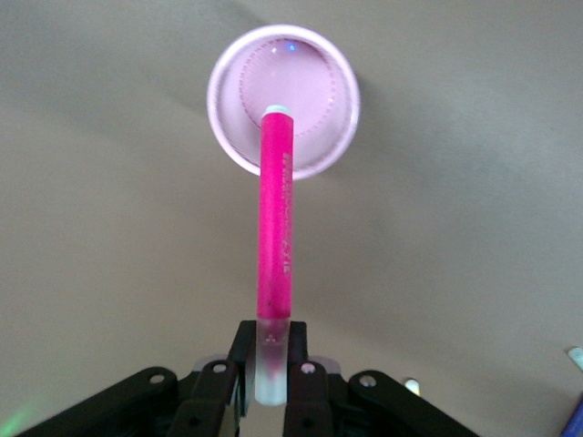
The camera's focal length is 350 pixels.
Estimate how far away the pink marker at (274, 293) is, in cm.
14.6
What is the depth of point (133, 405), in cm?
9.8
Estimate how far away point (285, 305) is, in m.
0.146
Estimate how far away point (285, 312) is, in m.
0.146
